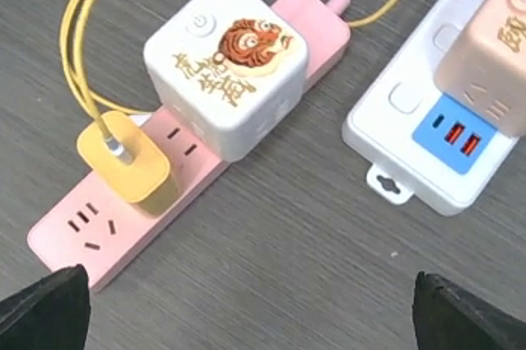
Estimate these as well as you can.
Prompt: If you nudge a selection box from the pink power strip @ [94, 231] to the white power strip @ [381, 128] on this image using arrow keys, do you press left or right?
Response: right

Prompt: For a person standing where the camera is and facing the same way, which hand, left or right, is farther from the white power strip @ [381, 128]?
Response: left

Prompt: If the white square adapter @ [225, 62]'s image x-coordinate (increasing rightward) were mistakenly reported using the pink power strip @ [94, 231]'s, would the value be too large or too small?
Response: too small

